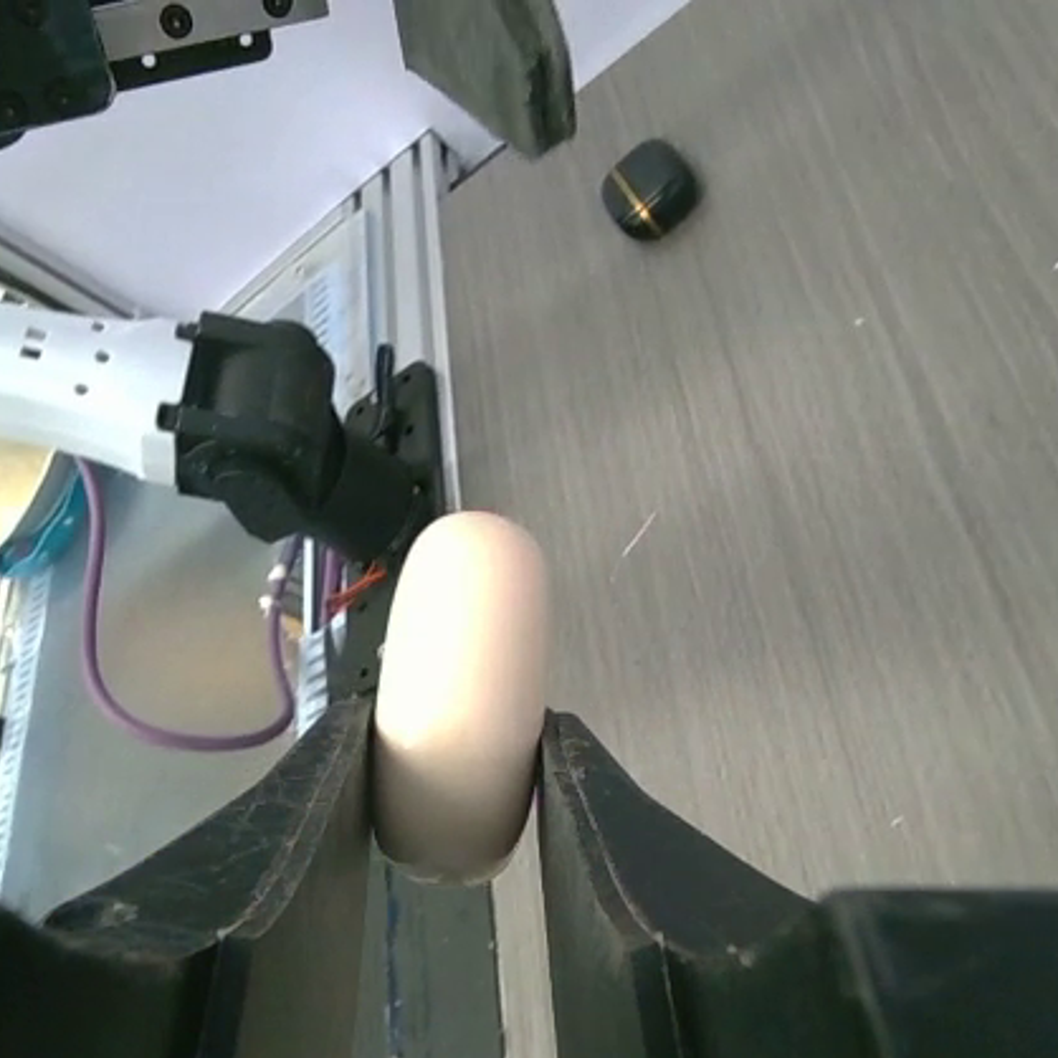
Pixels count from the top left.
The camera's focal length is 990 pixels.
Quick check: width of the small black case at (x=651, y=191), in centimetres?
The real-world width of the small black case at (x=651, y=191) is close to 4.5 cm.

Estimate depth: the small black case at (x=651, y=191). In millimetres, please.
Looking through the camera, the small black case at (x=651, y=191) is about 481 mm away.

